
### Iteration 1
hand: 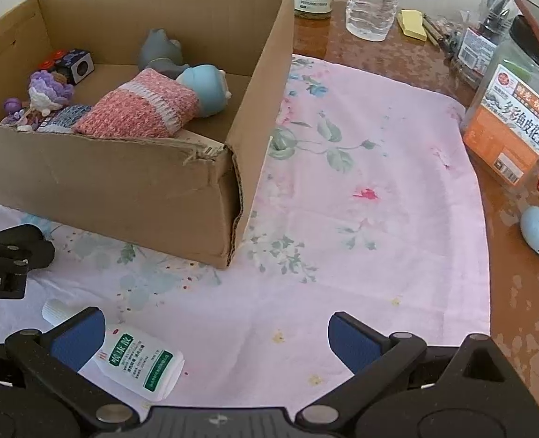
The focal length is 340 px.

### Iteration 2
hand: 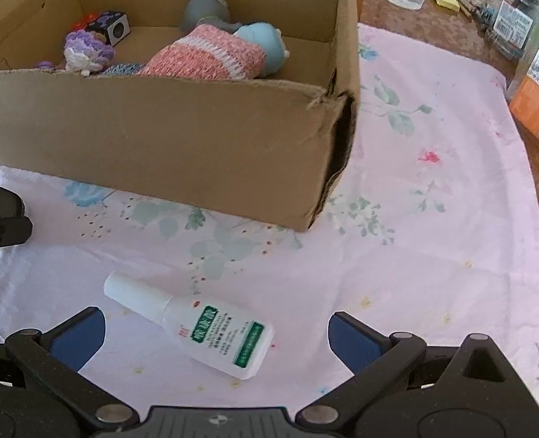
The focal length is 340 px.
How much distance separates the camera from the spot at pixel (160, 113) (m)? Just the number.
0.14
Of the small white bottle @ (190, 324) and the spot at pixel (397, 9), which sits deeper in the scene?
spot at pixel (397, 9)
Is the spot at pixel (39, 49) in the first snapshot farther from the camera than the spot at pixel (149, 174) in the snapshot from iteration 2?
yep
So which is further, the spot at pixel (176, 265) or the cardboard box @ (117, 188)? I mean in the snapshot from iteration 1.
spot at pixel (176, 265)
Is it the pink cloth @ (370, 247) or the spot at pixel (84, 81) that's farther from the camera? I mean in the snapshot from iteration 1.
spot at pixel (84, 81)
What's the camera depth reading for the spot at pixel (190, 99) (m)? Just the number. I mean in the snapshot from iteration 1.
0.23
